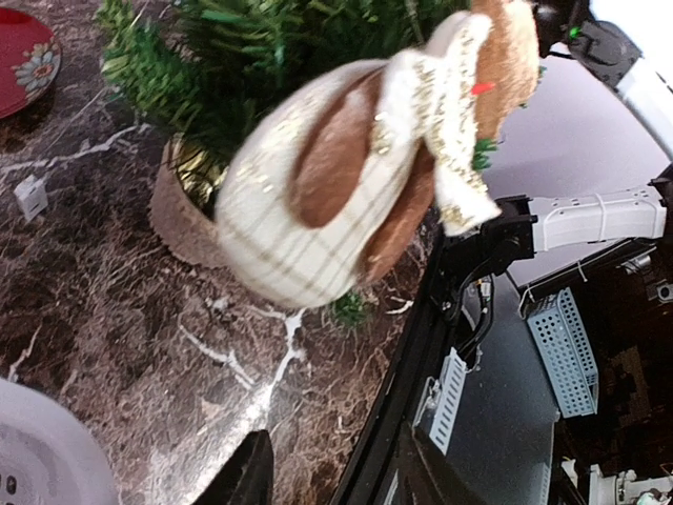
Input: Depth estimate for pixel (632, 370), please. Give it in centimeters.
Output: It's 268.1 centimeters away.
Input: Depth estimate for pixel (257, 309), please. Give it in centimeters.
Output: It's 28.3 centimeters away.
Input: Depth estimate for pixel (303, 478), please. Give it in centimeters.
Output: It's 24.0 centimeters away.
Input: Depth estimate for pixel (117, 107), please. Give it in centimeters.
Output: It's 26.3 centimeters away.
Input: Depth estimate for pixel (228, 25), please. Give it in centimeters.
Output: It's 9.5 centimeters away.
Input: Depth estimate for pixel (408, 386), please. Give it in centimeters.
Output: It's 36.2 centimeters away.
